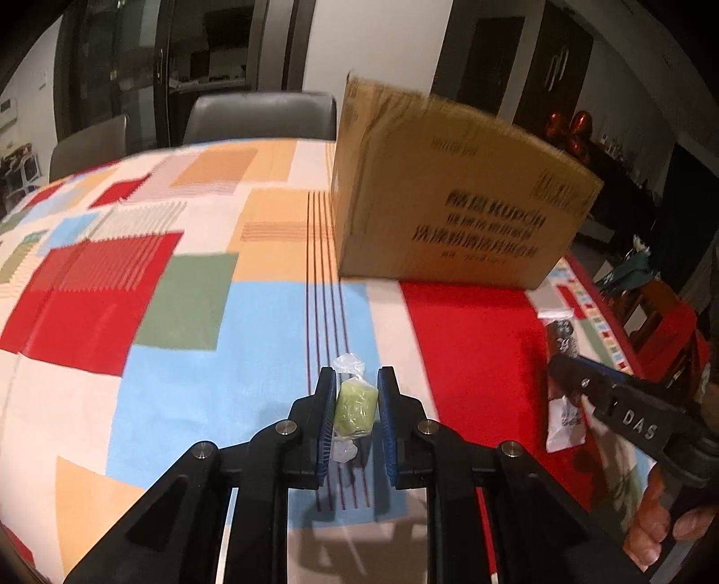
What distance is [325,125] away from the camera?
0.529 metres

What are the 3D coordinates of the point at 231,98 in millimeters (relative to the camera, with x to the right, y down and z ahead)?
(-296, -492, 470)

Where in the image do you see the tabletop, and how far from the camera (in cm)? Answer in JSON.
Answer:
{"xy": [135, 314], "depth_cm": 17.1}

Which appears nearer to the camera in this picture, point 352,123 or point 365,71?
point 352,123

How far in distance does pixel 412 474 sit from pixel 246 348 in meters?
0.144

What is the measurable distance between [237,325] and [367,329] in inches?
3.78

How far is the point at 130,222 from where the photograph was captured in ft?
0.821

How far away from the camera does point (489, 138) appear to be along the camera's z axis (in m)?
0.141

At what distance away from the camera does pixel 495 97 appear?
1850 millimetres

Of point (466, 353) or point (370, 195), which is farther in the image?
point (466, 353)

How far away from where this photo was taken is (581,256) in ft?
6.931

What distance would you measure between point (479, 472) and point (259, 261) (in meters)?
0.227

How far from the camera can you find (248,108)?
488 mm

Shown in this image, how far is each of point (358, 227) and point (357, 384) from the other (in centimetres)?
11.5

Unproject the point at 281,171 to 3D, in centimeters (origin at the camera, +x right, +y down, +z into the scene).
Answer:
(-11.5, -20.6, 37.8)

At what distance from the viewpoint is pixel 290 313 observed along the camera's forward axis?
0.201 metres

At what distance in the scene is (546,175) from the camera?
159 mm

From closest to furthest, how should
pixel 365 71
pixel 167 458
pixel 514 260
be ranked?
pixel 167 458 < pixel 514 260 < pixel 365 71
